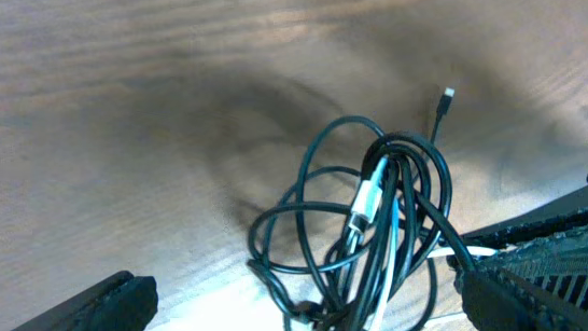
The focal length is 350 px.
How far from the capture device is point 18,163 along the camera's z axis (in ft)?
0.84

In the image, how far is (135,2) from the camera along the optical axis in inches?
11.60

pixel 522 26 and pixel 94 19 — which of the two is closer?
pixel 94 19

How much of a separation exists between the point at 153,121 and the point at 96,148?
45 millimetres

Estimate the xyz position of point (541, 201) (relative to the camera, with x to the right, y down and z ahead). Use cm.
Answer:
(26.3, 3.8, 35.6)

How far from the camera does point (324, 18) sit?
0.33m

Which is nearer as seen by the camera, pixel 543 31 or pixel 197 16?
pixel 197 16

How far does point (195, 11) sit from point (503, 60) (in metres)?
0.33

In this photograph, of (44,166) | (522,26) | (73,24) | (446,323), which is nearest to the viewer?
(44,166)

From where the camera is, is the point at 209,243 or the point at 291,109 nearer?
the point at 209,243

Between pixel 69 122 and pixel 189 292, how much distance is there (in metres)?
0.15

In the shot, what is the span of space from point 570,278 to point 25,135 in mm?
338

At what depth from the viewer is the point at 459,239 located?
5.58 inches

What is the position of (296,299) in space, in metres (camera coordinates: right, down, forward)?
(0.003, 0.107, 0.280)

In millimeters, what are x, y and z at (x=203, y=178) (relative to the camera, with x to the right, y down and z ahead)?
(-72, 10, 281)

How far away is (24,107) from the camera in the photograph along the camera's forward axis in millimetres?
262

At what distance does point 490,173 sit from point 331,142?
17.3 cm

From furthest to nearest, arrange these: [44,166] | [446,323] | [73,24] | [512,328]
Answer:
[446,323] > [73,24] > [44,166] > [512,328]

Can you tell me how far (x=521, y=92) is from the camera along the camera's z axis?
37.6 cm

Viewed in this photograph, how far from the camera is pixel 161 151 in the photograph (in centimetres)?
27.8

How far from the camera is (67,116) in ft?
0.88

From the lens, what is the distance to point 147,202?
10.59 inches

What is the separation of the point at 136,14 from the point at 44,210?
0.17 meters
